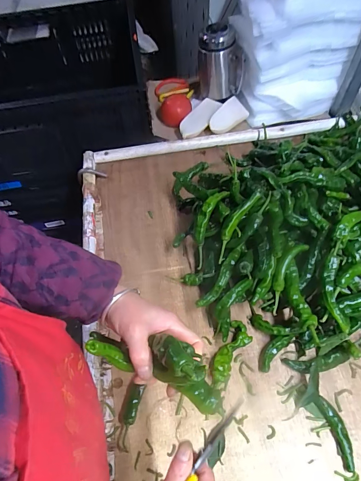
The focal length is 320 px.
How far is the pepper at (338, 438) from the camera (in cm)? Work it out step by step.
Edge pixels: (319, 394), (354, 473)
Real span: about 12.6 cm
Apparent span = sqrt((354 - 319)^2 + (473 - 394)^2) = 86 px
Depth = focal length * real span / apparent span = 320 * 12.6 / 86 = 46.9 cm
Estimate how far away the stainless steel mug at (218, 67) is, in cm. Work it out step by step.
Edge pixels: (219, 22), (222, 102)
Real span: about 18.4 cm
Apparent span = sqrt((222 - 219)^2 + (102 - 22)^2) = 80 px
Depth = focal length * real span / apparent span = 320 * 18.4 / 80 = 73.6 cm
